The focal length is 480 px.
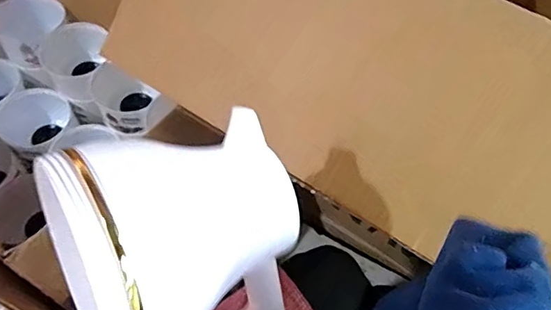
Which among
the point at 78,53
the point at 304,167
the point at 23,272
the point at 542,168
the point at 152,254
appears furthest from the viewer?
the point at 78,53

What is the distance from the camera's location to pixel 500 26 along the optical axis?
1.350 feet

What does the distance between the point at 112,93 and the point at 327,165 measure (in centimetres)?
63.9

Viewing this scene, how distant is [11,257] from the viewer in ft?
1.84

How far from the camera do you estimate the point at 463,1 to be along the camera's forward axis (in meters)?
0.42

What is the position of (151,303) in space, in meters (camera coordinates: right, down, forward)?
(-0.075, 0.091, 0.291)

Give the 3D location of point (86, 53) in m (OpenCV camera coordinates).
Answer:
(-0.384, -0.205, 1.014)

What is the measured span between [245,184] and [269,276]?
0.08 m

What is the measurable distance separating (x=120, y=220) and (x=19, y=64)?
0.84m

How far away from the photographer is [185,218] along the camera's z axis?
1.018ft

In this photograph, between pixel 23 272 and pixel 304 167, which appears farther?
pixel 23 272

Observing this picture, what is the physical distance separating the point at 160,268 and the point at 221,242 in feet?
0.14

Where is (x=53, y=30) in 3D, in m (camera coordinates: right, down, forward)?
(-0.437, -0.242, 0.987)

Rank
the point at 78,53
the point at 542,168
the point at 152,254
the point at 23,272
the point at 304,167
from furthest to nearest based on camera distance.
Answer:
the point at 78,53 → the point at 23,272 → the point at 304,167 → the point at 542,168 → the point at 152,254

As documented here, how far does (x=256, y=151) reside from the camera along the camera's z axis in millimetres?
343

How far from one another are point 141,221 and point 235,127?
0.10 m

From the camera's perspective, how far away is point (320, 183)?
0.47m

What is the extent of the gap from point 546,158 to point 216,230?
28.7cm

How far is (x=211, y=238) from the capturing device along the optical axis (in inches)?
12.30

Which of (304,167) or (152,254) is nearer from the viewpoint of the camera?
(152,254)

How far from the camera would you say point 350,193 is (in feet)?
1.49

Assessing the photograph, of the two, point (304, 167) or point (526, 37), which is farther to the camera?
point (304, 167)

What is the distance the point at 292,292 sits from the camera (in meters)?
0.45
